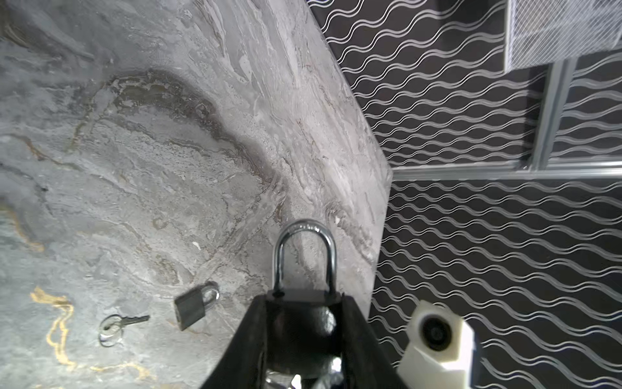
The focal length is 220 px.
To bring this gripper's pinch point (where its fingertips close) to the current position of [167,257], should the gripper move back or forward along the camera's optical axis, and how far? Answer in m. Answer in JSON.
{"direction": "forward", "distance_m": 0.152}

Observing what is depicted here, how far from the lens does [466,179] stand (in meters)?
0.737

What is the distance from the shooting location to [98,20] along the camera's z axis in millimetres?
203

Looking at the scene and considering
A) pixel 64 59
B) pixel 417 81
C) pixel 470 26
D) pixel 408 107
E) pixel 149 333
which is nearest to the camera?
pixel 64 59

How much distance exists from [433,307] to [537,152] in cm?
66.7

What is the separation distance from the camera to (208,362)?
28.2 cm

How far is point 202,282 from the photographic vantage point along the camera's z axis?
0.276m

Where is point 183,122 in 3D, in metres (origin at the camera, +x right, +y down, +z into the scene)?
(-0.146, -0.067, 0.260)

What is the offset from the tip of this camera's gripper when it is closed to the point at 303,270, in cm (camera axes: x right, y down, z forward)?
(-0.5, 11.2, 33.3)

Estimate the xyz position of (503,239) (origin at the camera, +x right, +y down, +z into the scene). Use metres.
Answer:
(0.547, 0.148, 0.601)

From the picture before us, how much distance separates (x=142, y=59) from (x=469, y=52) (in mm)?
590

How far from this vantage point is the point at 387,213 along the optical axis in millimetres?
840

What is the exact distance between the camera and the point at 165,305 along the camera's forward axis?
0.244 meters

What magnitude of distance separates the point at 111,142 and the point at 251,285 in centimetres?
24.4

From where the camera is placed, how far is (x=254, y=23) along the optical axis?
0.340 meters

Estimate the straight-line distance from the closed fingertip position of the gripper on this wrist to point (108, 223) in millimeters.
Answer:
220

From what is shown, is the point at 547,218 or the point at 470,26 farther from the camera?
the point at 547,218

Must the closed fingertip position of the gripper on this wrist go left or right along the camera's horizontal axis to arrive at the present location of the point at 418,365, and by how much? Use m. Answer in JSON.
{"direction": "right", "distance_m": 0.081}

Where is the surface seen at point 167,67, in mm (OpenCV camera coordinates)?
(-157, -121, 248)

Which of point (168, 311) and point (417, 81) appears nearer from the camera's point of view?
point (168, 311)

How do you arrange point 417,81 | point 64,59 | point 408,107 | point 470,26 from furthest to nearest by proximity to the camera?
point 408,107
point 417,81
point 470,26
point 64,59

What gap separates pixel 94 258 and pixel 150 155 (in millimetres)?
102

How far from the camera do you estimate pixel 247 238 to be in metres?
0.329

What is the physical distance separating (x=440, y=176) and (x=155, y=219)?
85.1 centimetres

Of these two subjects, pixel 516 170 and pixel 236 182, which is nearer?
pixel 236 182

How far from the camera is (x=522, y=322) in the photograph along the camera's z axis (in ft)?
1.650

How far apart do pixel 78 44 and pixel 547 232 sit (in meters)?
0.930
